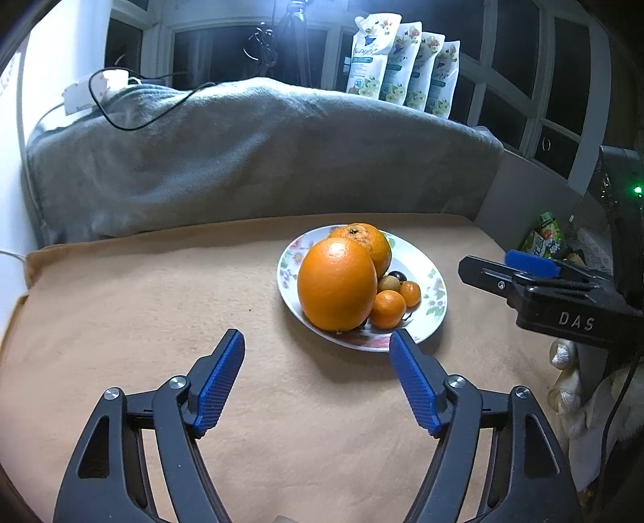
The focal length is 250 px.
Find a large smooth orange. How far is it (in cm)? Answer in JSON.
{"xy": [336, 278], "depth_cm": 17.6}
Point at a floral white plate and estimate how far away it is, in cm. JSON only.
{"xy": [426, 316], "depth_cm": 22.4}
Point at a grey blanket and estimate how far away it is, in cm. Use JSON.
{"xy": [258, 147], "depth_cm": 25.6}
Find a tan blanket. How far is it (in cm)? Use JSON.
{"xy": [316, 436], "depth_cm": 15.1}
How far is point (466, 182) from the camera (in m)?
0.381
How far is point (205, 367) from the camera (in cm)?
8.2
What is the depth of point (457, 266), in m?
0.325
